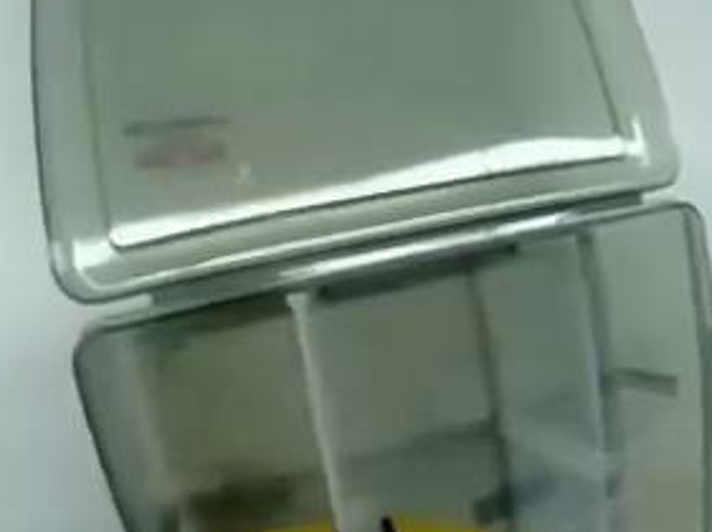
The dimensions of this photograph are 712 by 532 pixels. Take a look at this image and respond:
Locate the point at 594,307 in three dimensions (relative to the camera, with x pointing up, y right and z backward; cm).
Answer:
(-1.4, 8.1, -17.0)

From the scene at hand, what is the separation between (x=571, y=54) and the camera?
0.14 metres

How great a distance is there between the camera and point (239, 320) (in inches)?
5.77

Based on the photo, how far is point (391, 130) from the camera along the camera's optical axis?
0.435 feet

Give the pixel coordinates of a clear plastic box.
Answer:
[535,383]

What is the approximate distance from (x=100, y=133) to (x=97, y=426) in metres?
0.06

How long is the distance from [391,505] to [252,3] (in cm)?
14.9

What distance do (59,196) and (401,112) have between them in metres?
0.09

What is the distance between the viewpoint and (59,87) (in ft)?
0.34

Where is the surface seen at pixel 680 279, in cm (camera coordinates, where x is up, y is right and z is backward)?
(-0.3, 9.4, -13.7)

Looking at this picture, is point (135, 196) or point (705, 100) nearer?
point (135, 196)

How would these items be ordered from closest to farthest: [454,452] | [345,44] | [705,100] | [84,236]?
[84,236]
[345,44]
[454,452]
[705,100]

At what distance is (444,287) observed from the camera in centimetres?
16.1

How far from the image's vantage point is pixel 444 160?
13.5cm

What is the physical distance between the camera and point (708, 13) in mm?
198

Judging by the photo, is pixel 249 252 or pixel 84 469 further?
pixel 84 469

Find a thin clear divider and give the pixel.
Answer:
(320,396)

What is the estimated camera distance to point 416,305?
15.9cm

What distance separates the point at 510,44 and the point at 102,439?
14.6 centimetres
